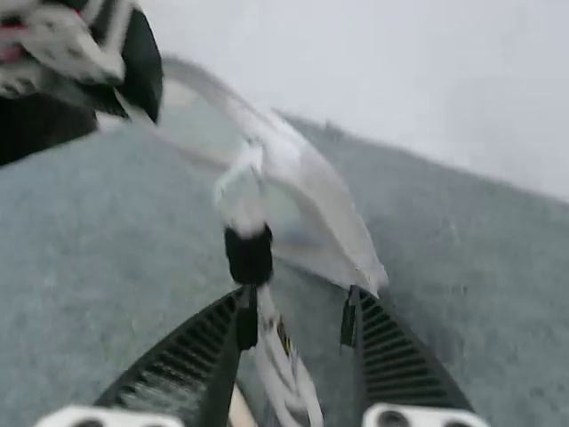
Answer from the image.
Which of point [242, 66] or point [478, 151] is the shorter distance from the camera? point [478, 151]
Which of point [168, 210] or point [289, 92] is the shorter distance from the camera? point [168, 210]
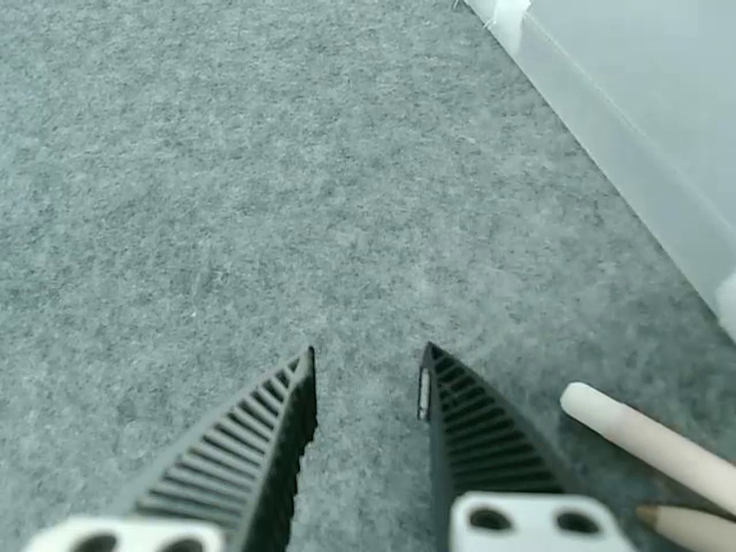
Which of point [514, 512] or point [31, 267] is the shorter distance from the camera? point [514, 512]
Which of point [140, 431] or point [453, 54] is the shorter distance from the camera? point [140, 431]
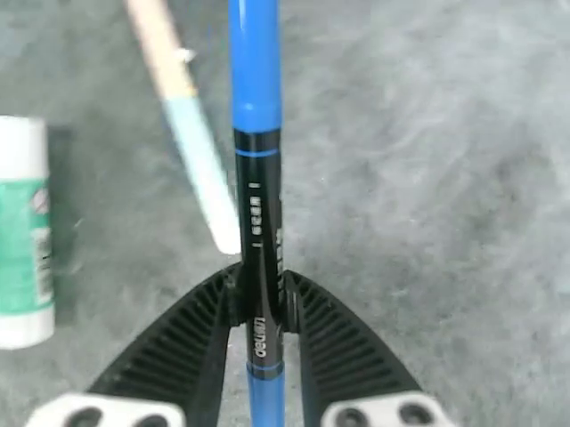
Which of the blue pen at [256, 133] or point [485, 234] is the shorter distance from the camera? blue pen at [256, 133]
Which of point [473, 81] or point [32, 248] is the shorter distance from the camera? point [32, 248]
